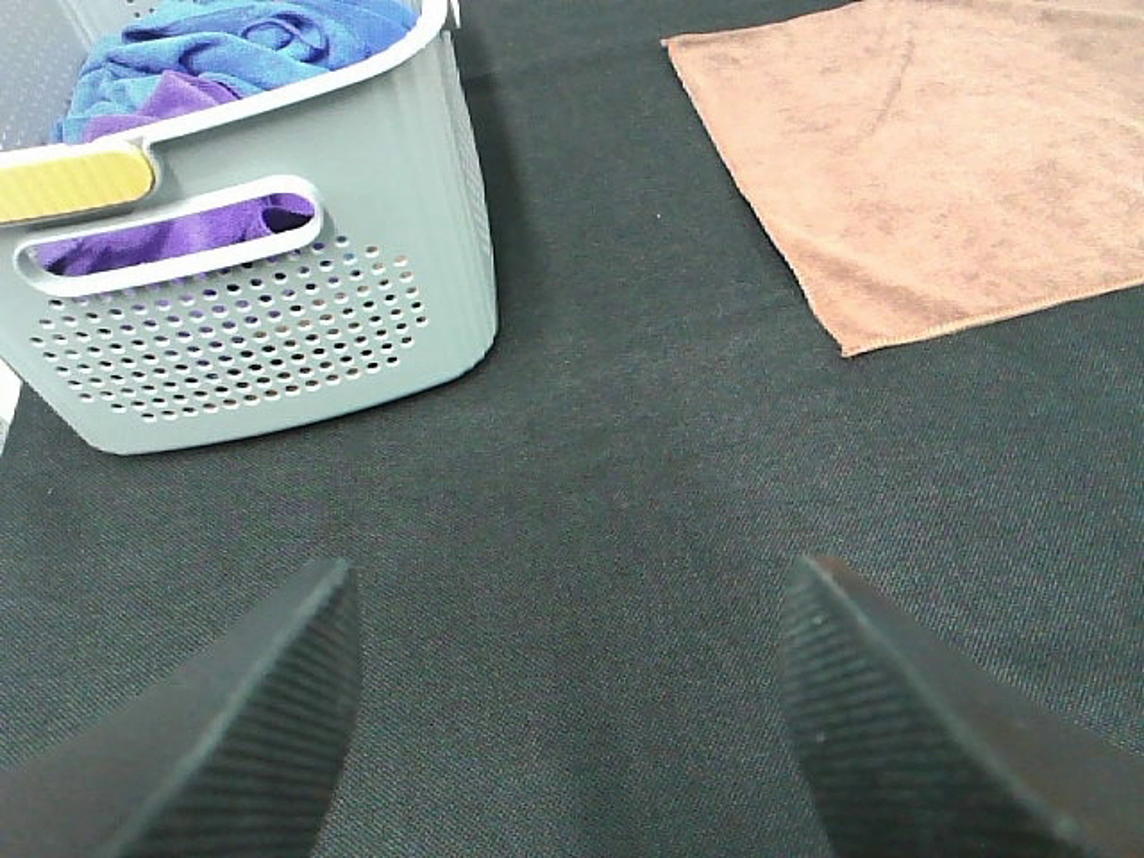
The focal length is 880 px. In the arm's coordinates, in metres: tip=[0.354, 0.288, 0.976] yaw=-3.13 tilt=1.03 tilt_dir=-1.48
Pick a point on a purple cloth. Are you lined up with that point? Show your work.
Purple cloth: at (215, 231)
Spot straight below the gripper: below the image
Offset right in the image ≈ -0.172 m
Offset up in the image ≈ 0.251 m
Image right, in the arm's axes = (cos(yaw), sin(yaw)) = (cos(-3.13), sin(-3.13)) = (-1.000, -0.012)
Image up, in the arm's axes = (-sin(yaw), cos(yaw)) = (0.012, -1.000)
Move = offset right * image right + offset up * image up = -0.172 * (-1.000, -0.012) + 0.251 * (0.012, -1.000) = (0.175, -0.249) m
Goal = tip + move = (0.354, 0.288) + (0.175, -0.249) = (0.529, 0.039) m
Distance to move = sqrt(0.175^2 + (-0.249)^2) = 0.304 m
Lined up (within 0.02 m)? 0.304 >= 0.02, so no
